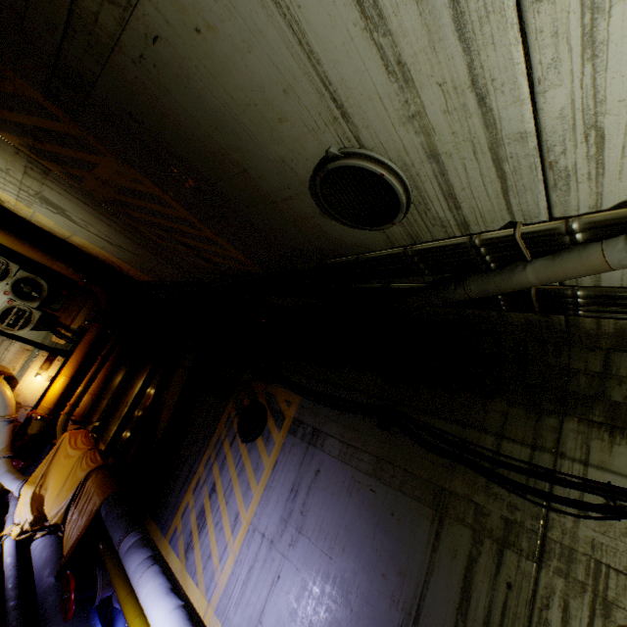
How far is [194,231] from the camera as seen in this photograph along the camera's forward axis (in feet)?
15.8

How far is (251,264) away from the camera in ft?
16.8

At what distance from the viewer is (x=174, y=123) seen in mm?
2760

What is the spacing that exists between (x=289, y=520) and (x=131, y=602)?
266 centimetres

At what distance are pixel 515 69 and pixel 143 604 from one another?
273 inches

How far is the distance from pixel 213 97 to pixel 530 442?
4.73m

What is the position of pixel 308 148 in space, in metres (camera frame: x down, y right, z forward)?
(-1.27, -0.04, 2.42)

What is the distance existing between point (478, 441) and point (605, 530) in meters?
1.29

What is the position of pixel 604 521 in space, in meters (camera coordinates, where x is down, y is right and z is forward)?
(2.03, 2.84, 3.05)

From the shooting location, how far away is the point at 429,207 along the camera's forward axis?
2.48 metres

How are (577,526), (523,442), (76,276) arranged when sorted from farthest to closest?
(76,276) → (523,442) → (577,526)

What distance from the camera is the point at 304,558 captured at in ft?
15.1

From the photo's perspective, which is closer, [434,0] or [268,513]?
[434,0]

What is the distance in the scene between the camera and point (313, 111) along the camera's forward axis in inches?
82.9

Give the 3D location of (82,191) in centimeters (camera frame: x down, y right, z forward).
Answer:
(-199, -377, 512)

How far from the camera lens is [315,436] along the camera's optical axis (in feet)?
18.0

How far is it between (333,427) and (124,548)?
4.02 meters

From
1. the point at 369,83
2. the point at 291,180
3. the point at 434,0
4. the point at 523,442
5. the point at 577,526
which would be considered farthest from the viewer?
the point at 523,442

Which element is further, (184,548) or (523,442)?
(184,548)

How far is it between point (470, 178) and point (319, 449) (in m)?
4.64

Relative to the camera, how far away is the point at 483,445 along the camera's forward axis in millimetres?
3943

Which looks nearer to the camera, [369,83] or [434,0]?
[434,0]

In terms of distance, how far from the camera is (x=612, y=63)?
1.33 metres
